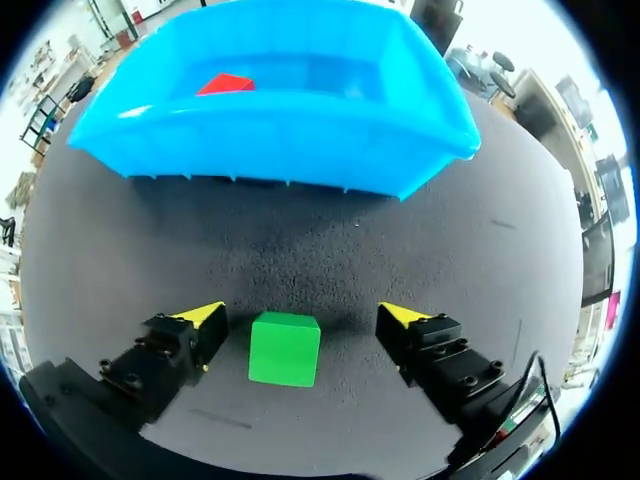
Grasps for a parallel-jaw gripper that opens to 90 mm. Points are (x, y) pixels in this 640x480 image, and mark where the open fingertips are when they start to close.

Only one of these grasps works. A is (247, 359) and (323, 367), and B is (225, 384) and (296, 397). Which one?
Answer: A

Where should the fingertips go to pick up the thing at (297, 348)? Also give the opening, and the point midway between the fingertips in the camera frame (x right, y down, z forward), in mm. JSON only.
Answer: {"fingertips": [[240, 336], [337, 343]], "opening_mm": 52, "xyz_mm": [-11, 57, 100]}

